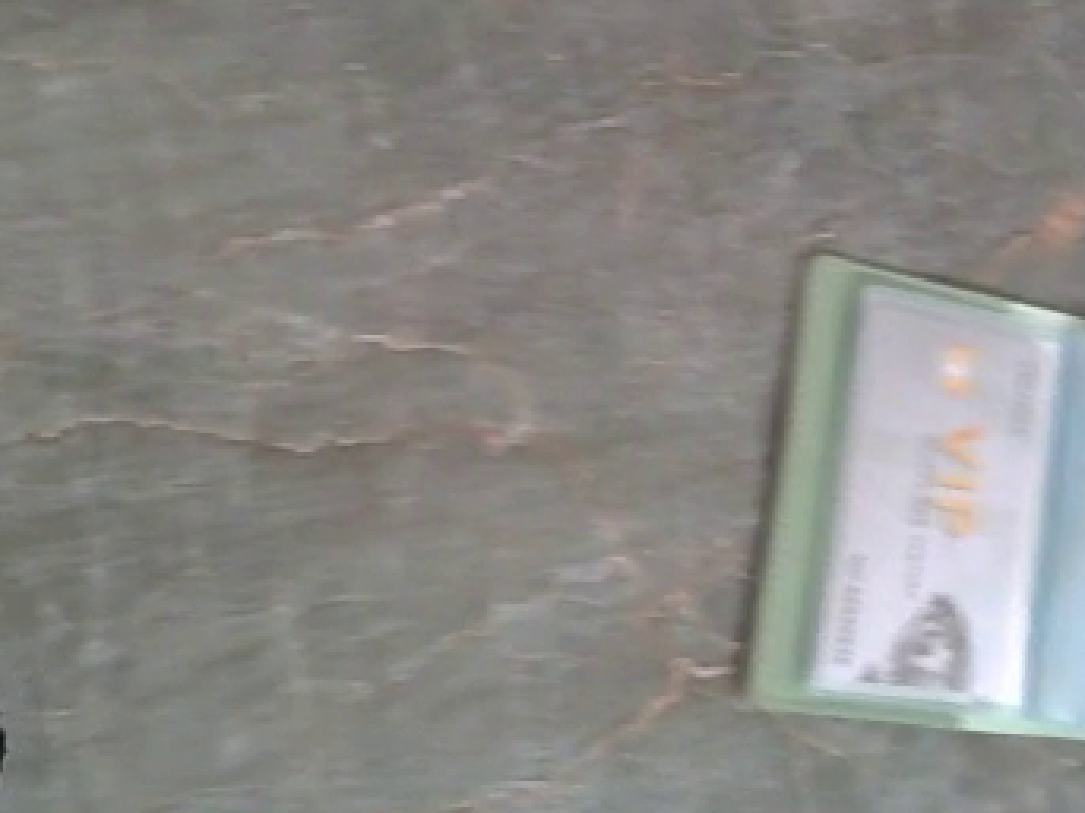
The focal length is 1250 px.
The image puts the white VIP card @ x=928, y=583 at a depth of 29.3 cm.
